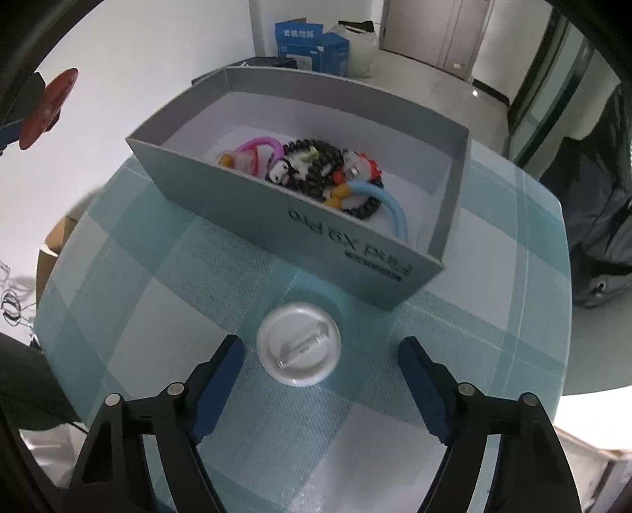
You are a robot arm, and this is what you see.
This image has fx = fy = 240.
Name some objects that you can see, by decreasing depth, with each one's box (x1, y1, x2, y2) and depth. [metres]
red round object: [333, 170, 346, 185], 0.144 m
pink hair tie: [235, 137, 285, 165], 0.136 m
blue hair tie: [347, 181, 408, 242], 0.134 m
gray cardboard box: [127, 67, 469, 309], 0.132 m

